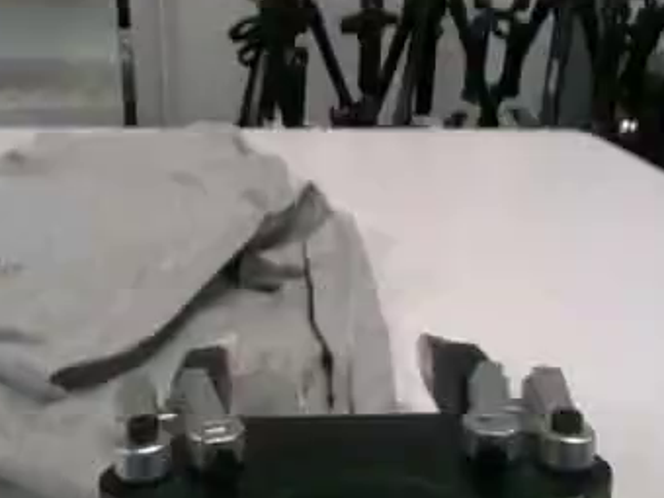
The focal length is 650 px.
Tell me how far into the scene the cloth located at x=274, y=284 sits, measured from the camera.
319 millimeters
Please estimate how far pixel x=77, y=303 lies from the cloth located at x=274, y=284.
92 millimeters
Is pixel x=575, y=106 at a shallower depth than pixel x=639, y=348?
nope
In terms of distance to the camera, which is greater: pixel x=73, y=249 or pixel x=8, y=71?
pixel x=8, y=71
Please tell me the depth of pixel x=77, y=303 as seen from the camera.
291 millimeters
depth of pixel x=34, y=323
266 millimeters
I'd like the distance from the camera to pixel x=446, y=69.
1277 millimeters
